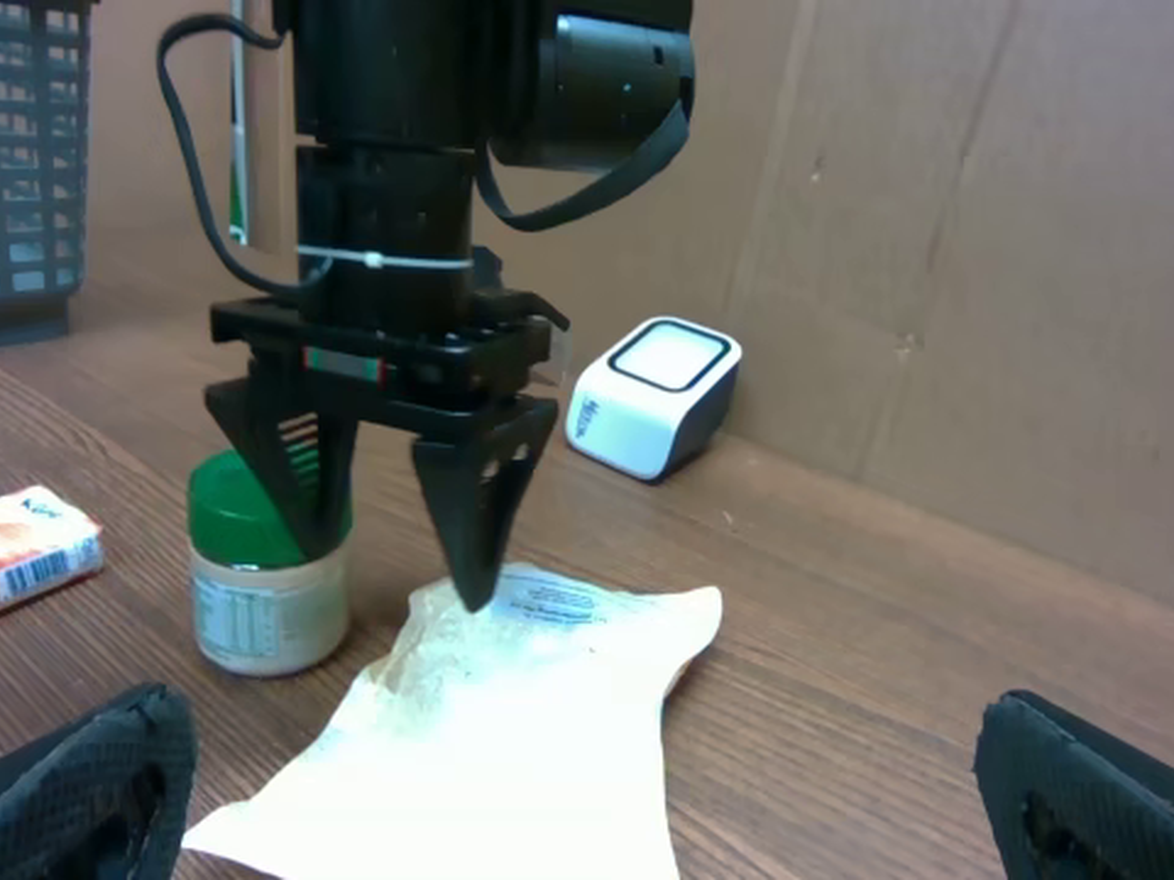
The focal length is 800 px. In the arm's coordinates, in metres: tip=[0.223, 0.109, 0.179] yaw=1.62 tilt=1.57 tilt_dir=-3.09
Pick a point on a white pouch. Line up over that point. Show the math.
White pouch: pixel (478, 773)
Spot straight below the gripper: below the image
Offset right in the image: about -0.019 m
Offset up in the image: about 0.138 m
Image right, in the arm's axes = (cos(yaw), sin(yaw)) = (cos(1.62), sin(1.62)) = (-0.049, 0.999)
Image up, in the arm's axes = (-sin(yaw), cos(yaw)) = (-0.999, -0.049)
Move = offset right * image right + offset up * image up = -0.019 * (-0.049, 0.999) + 0.138 * (-0.999, -0.049) = (-0.137, -0.026) m
Target = tip + move = (0.223, 0.109) + (-0.137, -0.026) = (0.086, 0.083) m
Length of the move = sqrt((-0.137)^2 + (-0.026)^2) = 0.139 m
Lined up already (within 0.02 m)? 0.139 >= 0.02, so no
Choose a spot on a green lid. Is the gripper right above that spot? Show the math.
Green lid: pixel (238, 534)
Spot straight below the gripper: below the image
Offset right in the image: about -0.129 m
Offset up in the image: about 0.194 m
Image right, in the arm's axes = (cos(yaw), sin(yaw)) = (cos(1.62), sin(1.62)) = (-0.049, 0.999)
Image up, in the arm's axes = (-sin(yaw), cos(yaw)) = (-0.999, -0.049)
Move = offset right * image right + offset up * image up = -0.129 * (-0.049, 0.999) + 0.194 * (-0.999, -0.049) = (-0.187, -0.138) m
Target = tip + move = (0.223, 0.109) + (-0.187, -0.138) = (0.036, -0.029) m
Length of the move = sqrt((-0.187)^2 + (-0.138)^2) = 0.232 m
Lined up (within 0.02 m)? 0.232 >= 0.02, so no
